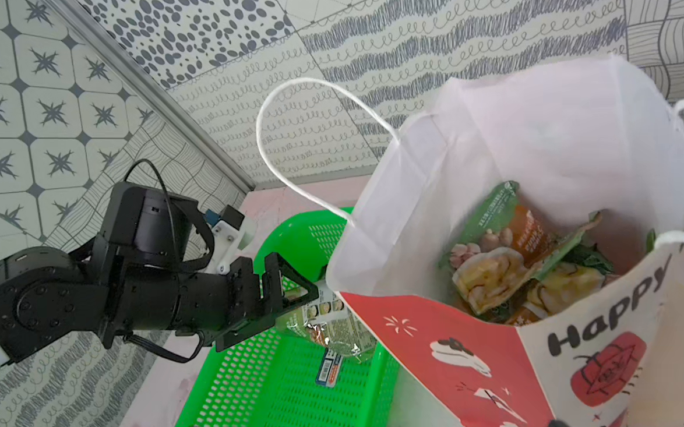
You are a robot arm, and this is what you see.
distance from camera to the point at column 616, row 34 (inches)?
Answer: Estimated at 17.1 inches.
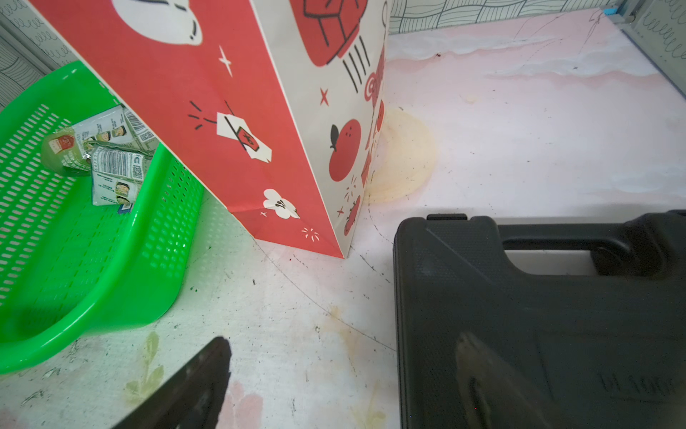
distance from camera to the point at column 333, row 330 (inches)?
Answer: Estimated at 8.3 inches.
